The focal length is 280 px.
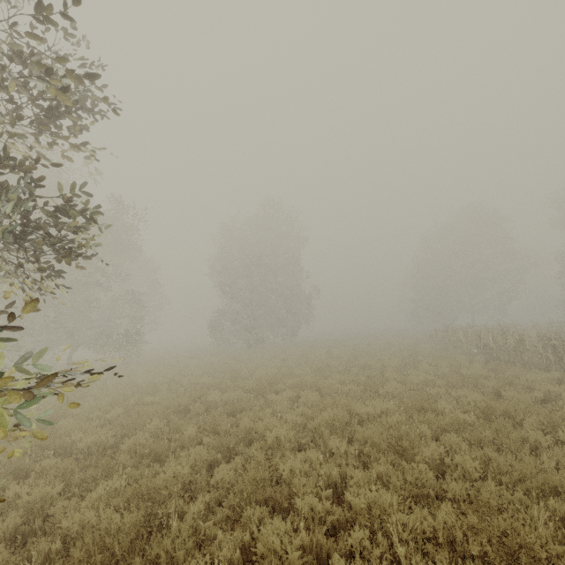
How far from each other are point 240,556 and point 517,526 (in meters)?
3.26

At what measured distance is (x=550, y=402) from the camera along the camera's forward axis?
8.16m

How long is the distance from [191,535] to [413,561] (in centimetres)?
273

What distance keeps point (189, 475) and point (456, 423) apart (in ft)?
19.0

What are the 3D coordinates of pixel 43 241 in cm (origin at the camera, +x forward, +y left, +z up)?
(472, 399, 69)

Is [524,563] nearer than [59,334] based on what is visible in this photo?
Yes

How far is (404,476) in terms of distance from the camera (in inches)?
184

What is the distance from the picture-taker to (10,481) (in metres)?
5.17

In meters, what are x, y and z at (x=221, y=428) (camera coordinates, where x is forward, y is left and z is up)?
(7.49, 1.63, -3.87)

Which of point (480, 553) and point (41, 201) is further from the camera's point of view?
point (41, 201)

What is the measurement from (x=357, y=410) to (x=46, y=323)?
2204cm

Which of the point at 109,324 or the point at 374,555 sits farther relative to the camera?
the point at 109,324

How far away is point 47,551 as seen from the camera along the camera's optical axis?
3.62m

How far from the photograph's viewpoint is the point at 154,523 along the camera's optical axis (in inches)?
163

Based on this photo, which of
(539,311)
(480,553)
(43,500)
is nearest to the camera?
(480,553)

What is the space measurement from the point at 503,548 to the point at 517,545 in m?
0.64

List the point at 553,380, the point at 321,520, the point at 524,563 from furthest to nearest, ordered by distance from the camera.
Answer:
the point at 553,380 > the point at 321,520 > the point at 524,563

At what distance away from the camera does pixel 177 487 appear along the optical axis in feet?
15.4

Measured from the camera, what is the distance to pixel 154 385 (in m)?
11.9

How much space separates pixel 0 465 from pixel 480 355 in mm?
18919

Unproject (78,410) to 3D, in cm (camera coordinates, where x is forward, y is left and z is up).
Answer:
(1015, 734, -458)

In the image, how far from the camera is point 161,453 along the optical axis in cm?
596
